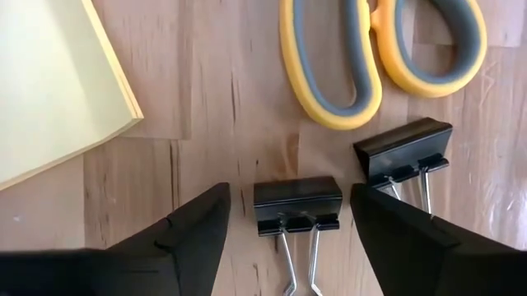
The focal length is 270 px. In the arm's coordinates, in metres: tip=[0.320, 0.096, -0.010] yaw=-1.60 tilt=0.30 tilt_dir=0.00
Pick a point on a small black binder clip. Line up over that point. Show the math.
Small black binder clip: pixel (297, 204)
Going straight down, the gripper lands at: (294, 193)
Error right in the image ≈ 0.000 m
Error up in the image ≈ -0.002 m
Image right, in the arm's axes = (cos(yaw), sin(yaw)) = (cos(-1.60), sin(-1.60)) = (-0.029, -1.000)
Image up, in the arm's axes = (-sin(yaw), cos(yaw)) = (1.000, -0.029)
Move = error right · image right + error up · image up = 0.000 · (-0.029, -1.000) + (-0.002) · (1.000, -0.029) = (-0.002, 0.000) m
Goal = tip + move = (0.320, 0.096) + (-0.002, 0.000) = (0.318, 0.096) m
Length of the move = √((-0.002)² + 0.000²) = 0.002 m
Lined up before moving (within 0.02 m)? 0.002 < 0.02, so yes
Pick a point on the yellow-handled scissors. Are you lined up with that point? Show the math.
Yellow-handled scissors: pixel (462, 13)
Going straight down, the gripper lands at: (294, 193)
Error right in the image ≈ 0.061 m
Error up in the image ≈ 0.069 m
Image right, in the arm's axes = (cos(yaw), sin(yaw)) = (cos(-1.60), sin(-1.60)) = (-0.029, -1.000)
Image up, in the arm's axes = (-sin(yaw), cos(yaw)) = (1.000, -0.029)
Move = error right · image right + error up · image up = 0.061 · (-0.029, -1.000) + 0.069 · (1.000, -0.029) = (0.067, -0.063) m
Goal = tip + move = (0.320, 0.096) + (0.067, -0.063) = (0.387, 0.033) m
Length of the move = √(0.067² + (-0.063)²) = 0.092 m
Lined up (within 0.02 m)? 0.092 ≥ 0.02, so no
